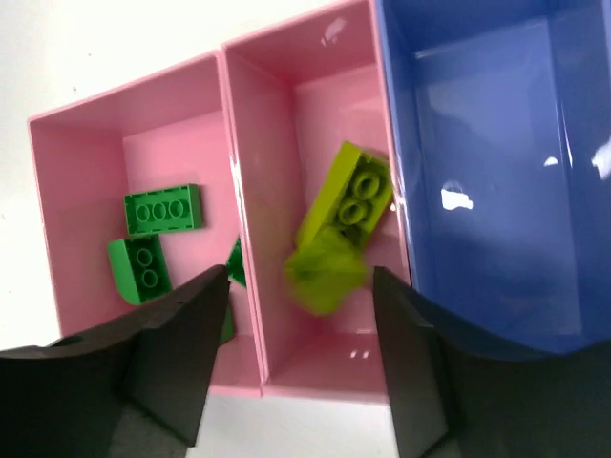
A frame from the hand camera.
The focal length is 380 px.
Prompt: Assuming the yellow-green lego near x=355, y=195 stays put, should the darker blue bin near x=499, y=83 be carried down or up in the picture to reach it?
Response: Down

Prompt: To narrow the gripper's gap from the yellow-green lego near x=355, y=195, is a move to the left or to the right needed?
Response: Right

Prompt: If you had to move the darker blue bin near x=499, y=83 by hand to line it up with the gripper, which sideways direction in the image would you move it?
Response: Left

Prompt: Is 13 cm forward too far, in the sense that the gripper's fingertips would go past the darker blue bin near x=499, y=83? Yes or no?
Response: Yes

